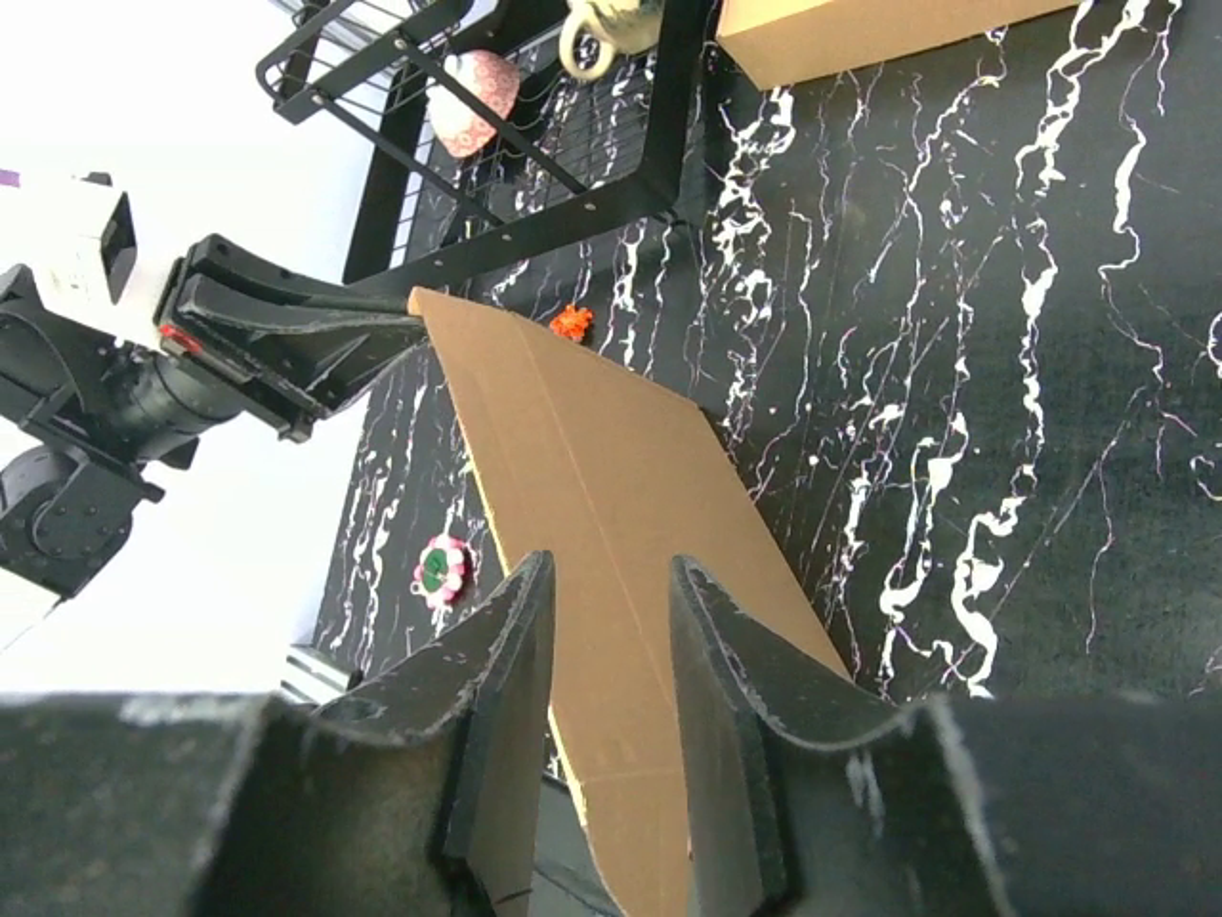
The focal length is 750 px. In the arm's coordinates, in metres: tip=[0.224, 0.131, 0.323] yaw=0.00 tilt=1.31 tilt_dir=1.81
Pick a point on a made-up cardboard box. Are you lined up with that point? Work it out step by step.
Made-up cardboard box: at (604, 469)
Going straight down, the gripper lands at: (1041, 660)
Gap right in the picture: about -0.142 m
Gap up in the picture: about 0.093 m
Picture right, in the arm's axes = (cos(yaw), sin(yaw)) = (cos(0.00), sin(0.00)) = (1.000, 0.000)
Picture up, in the arm's axes = (-sin(yaw), cos(yaw)) = (0.000, 1.000)
Move = gap right * picture right + gap up * picture up = -0.142 * (1.000, 0.000) + 0.093 * (0.000, 1.000) = (-0.142, 0.093) m
Target = tip + move = (0.224, 0.131) + (-0.142, 0.093) = (0.082, 0.224) m
Length of the move = sqrt((-0.142)^2 + 0.093^2) = 0.170 m
Lined up (within 0.02 m)? 0.170 >= 0.02, so no
